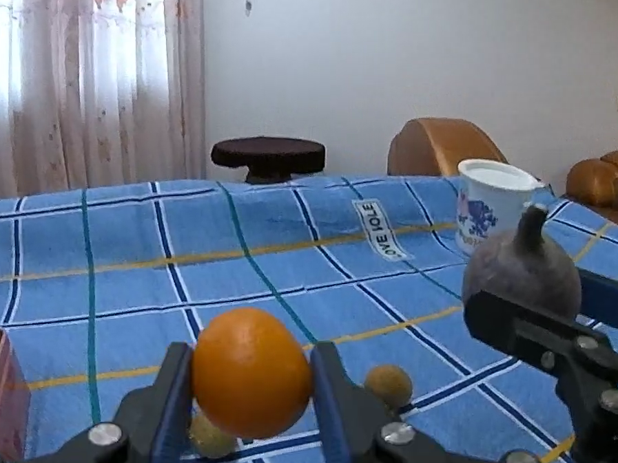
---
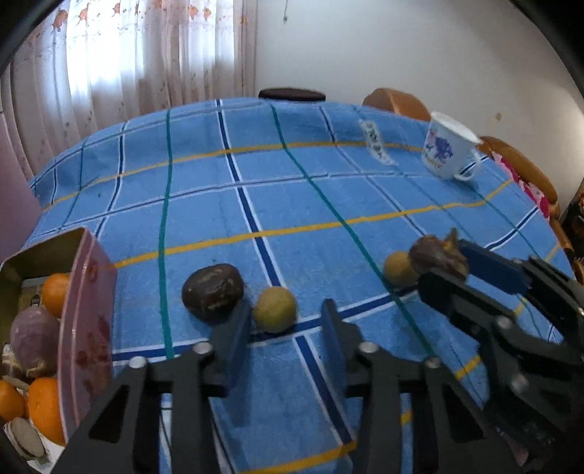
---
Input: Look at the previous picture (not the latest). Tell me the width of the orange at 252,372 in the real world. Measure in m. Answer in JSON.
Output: {"result_m": 0.032}
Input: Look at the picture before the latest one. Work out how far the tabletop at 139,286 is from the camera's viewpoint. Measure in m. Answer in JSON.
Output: {"result_m": 0.367}
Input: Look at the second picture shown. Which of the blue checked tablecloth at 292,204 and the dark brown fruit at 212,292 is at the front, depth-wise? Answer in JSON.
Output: {"result": "dark brown fruit"}
